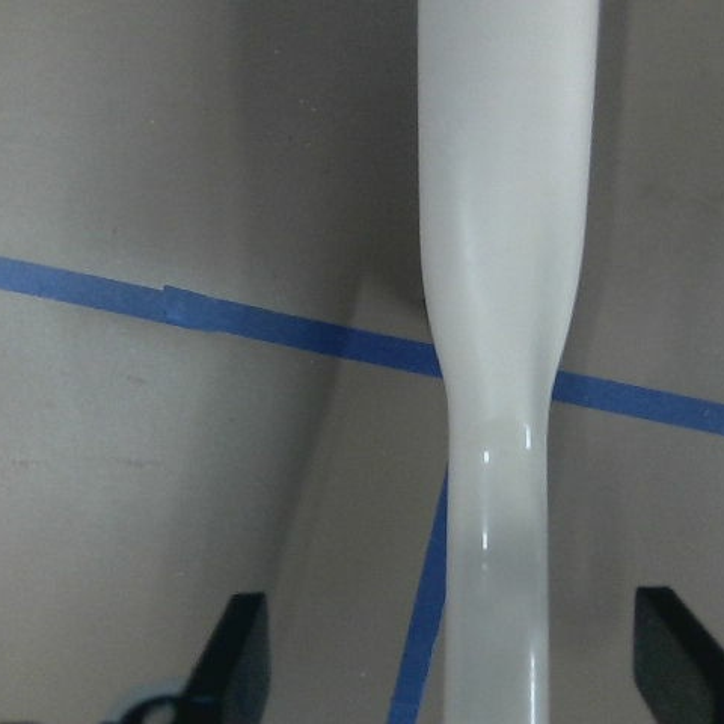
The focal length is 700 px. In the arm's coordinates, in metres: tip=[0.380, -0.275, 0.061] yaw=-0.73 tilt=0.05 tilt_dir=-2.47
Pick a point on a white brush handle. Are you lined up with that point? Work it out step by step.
White brush handle: at (507, 67)
Going straight down, the gripper lands at: (451, 619)
Gap right in the picture ≈ 0.013 m
Gap up in the picture ≈ 0.120 m
Picture right, in the arm's axes = (cos(yaw), sin(yaw)) = (cos(-0.73), sin(-0.73)) = (0.745, -0.667)
Picture up, in the arm's axes = (-sin(yaw), cos(yaw)) = (0.667, 0.745)
Move = gap right × picture right + gap up × picture up = 0.013 × (0.745, -0.667) + 0.120 × (0.667, 0.745) = (0.090, 0.081) m
Target = tip + move = (0.380, -0.275) + (0.090, 0.081) = (0.470, -0.194) m
Distance to move = √(0.090² + 0.081²) = 0.121 m
Lined up (within 0.02 m)? 0.121 ≥ 0.02, so no
